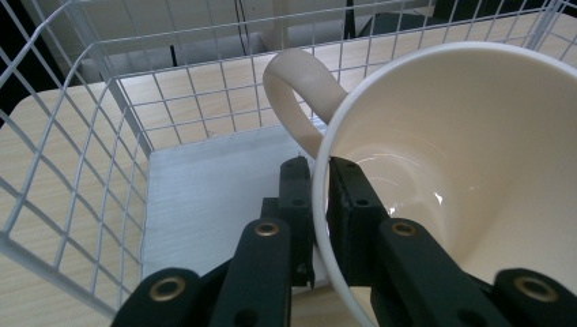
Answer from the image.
### Q: distance between the surface at (40, 300) and the surface at (106, 244)? Reply in plain English.
The distance is about 0.048 m.

### Depth to the surface at (116, 269), please. Reply in plain English.
Close to 0.205 m.

### How far back from the lens is the surface at (40, 300)? Reply in plain English.
Its depth is about 0.192 m.

### In this picture, how far from the camera is the surface at (151, 215)? Reply in plain English.
That's 0.217 m.

### If I drew a straight line from the surface at (34, 266) to the surface at (151, 215), how long would it be? Reply in plain English.
0.115 m

### What is the depth value of the surface at (106, 244)? Reply in plain English.
I'd say 0.219 m.

### Give the 3D distance separating the surface at (116, 269) and the surface at (37, 190). Reply in plain English.
Somewhere around 0.125 m.

